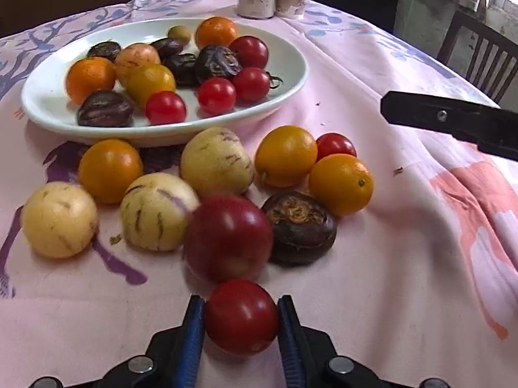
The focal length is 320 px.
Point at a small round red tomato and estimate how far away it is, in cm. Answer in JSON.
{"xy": [242, 317], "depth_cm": 10.8}
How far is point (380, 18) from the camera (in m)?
1.224
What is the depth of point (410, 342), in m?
0.126
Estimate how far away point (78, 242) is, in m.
0.144
